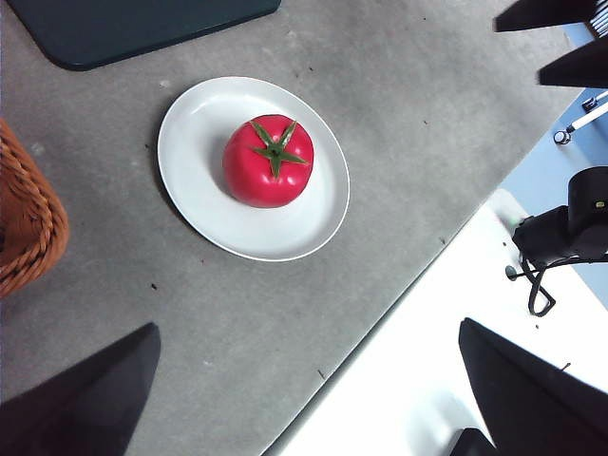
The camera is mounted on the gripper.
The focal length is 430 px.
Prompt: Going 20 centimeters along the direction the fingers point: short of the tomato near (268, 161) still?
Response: Yes

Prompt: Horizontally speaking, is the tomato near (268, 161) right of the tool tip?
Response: No

